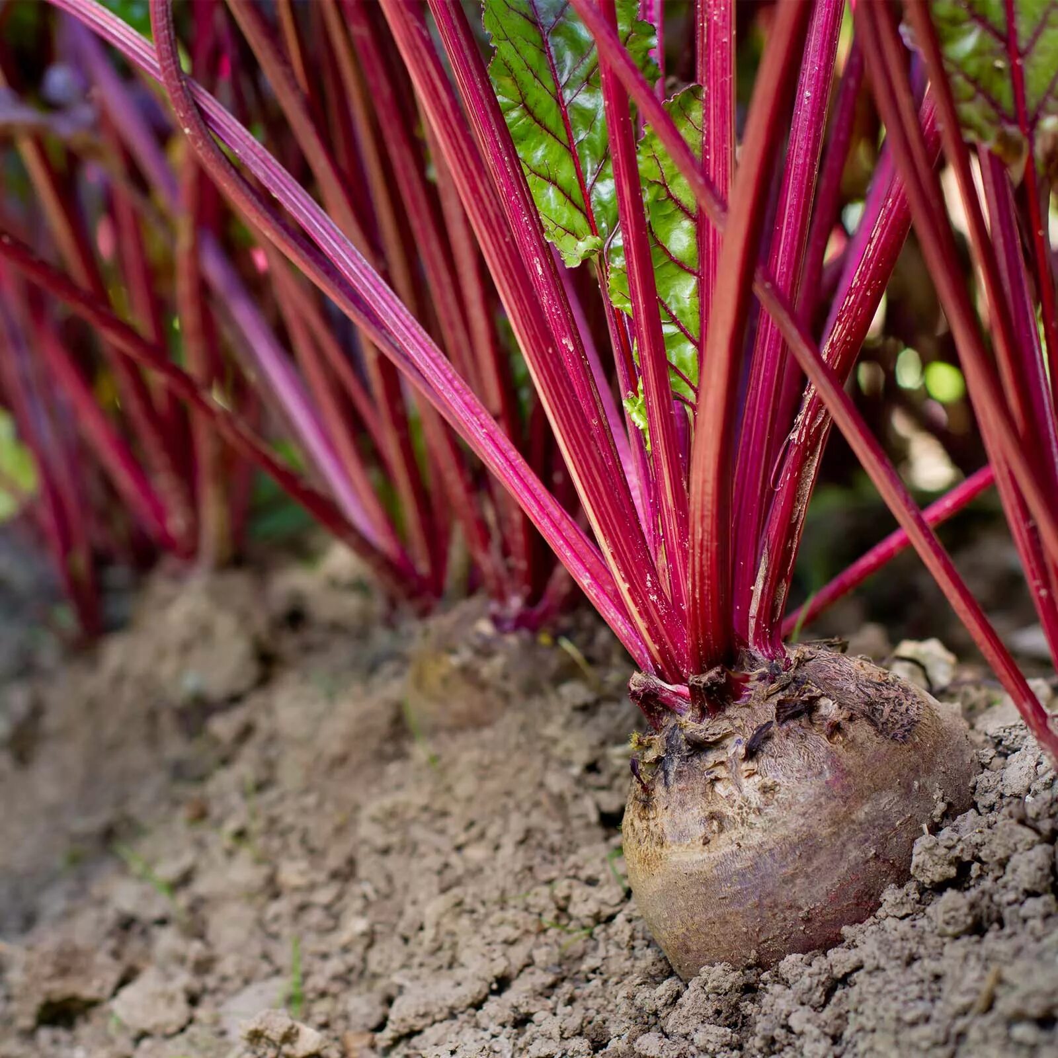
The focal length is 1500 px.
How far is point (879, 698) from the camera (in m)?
0.35
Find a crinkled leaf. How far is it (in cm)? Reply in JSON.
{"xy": [669, 239], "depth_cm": 35.9}
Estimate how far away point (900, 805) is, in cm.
33.8
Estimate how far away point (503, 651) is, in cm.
45.5
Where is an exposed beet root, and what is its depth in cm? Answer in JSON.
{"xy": [788, 812], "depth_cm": 33.4}
